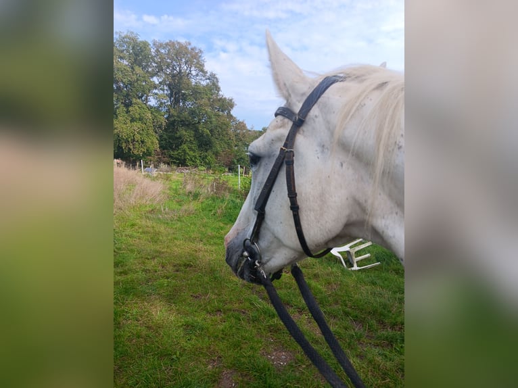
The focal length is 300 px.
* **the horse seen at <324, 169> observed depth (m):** 0.807
